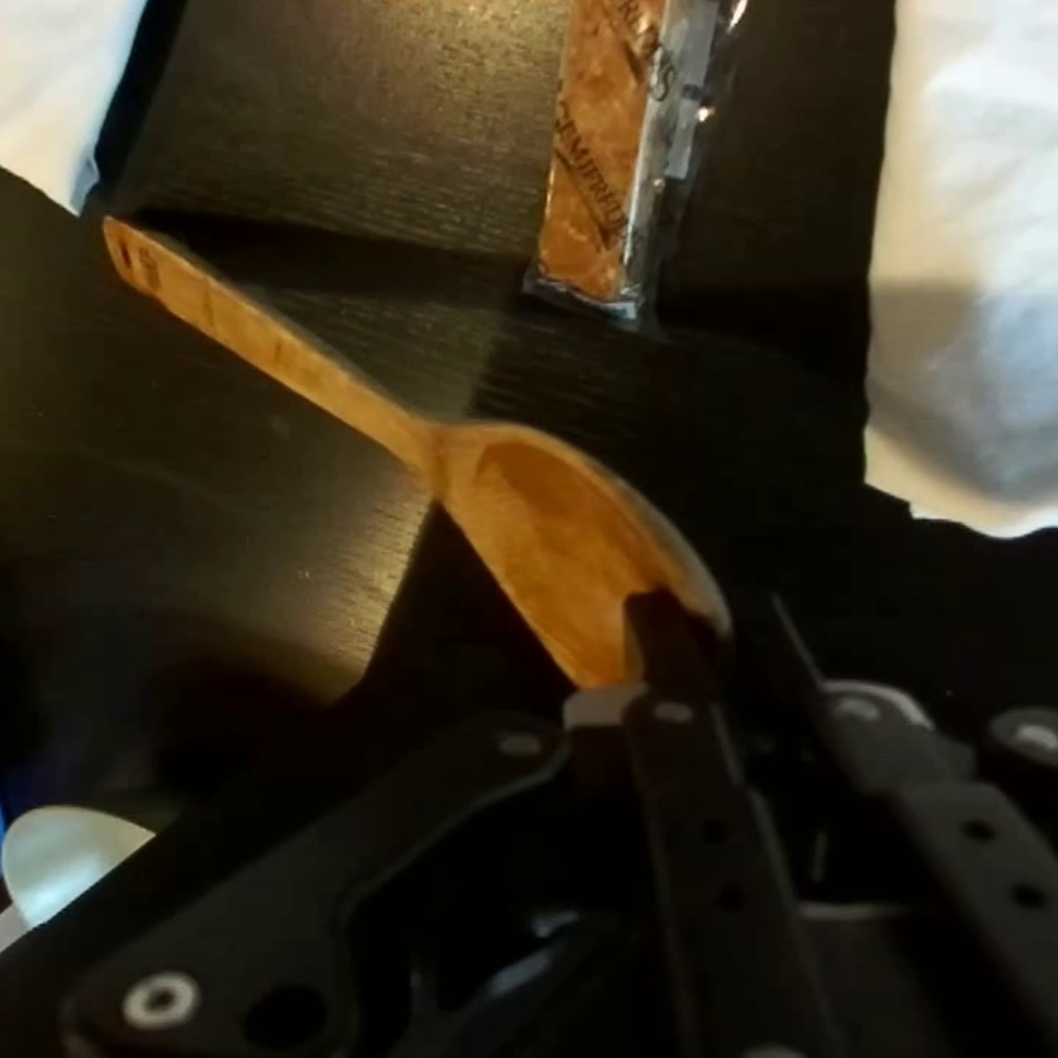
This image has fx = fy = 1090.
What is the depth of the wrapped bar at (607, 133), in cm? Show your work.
Physical span ~ 4.0 cm
Endpoints: (555, 118), (697, 159)
Span in pixels = sqrt((697 - 555)**2 + (159 - 118)**2) = 148 px
Distance from the camera = focal length * physical span / span in pixels = 1090 * 4.0 / 148 = 29.5 cm
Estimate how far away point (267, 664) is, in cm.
46.9
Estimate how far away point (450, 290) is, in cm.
34.4
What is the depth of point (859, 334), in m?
0.30
